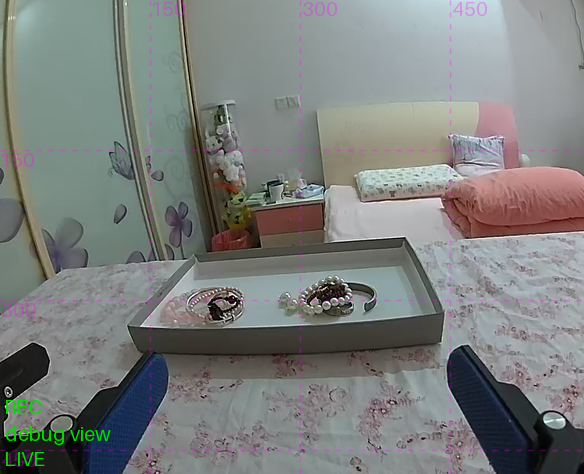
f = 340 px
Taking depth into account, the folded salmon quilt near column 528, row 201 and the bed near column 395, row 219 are 2.1ft apart.
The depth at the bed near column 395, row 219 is 5.1ft.
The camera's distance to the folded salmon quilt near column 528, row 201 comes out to 3.4ft.
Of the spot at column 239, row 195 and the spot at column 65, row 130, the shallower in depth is the spot at column 65, row 130.
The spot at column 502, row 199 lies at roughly 3.6ft from the camera.
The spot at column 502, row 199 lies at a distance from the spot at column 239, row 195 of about 5.5ft.
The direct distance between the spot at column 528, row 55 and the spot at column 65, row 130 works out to 9.8ft.
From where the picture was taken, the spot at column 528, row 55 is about 6.1ft away.
